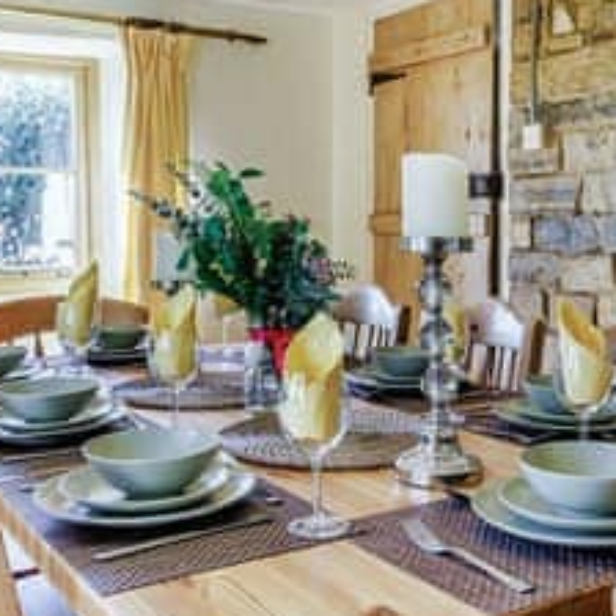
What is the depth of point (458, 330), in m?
1.713
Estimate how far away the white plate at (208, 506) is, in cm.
113.2
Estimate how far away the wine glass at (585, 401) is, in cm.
137.1
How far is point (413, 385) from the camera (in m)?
1.901
